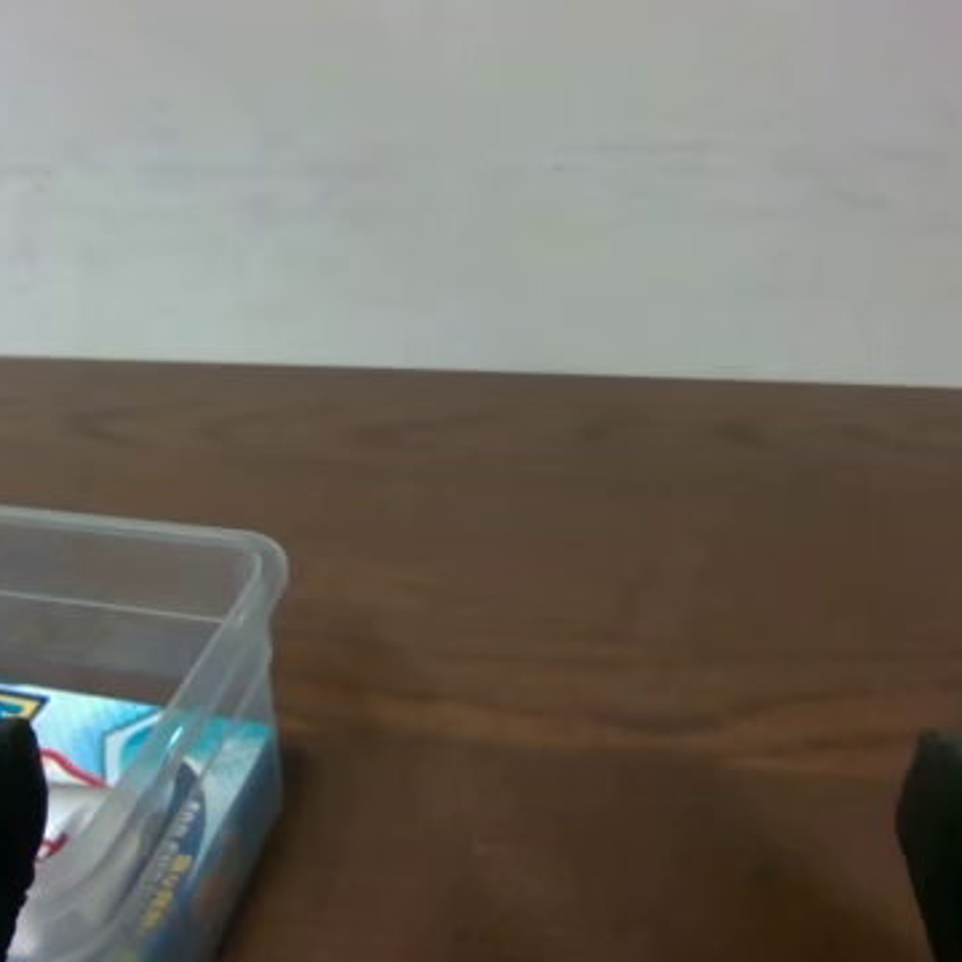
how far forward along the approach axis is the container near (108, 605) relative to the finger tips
0.181m
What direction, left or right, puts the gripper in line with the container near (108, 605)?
left
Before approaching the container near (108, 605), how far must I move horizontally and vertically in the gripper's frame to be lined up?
left: 0.127m / down: 0.093m
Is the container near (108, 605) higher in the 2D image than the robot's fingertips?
yes
